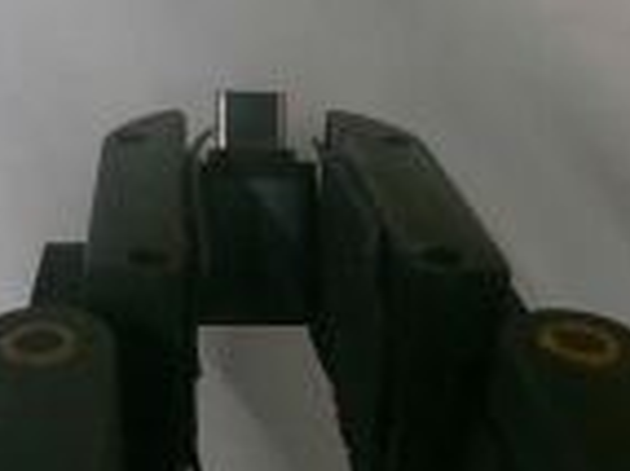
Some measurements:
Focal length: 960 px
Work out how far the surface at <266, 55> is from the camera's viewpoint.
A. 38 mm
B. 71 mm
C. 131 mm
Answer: C. 131 mm
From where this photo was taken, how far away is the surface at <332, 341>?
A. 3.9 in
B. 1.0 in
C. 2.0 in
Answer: A. 3.9 in
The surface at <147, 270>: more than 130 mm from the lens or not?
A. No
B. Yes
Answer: A. No
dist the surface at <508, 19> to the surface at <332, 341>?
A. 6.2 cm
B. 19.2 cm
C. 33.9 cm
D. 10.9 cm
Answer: A. 6.2 cm
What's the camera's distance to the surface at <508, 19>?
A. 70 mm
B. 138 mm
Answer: B. 138 mm
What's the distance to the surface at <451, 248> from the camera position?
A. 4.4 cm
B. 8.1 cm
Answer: B. 8.1 cm
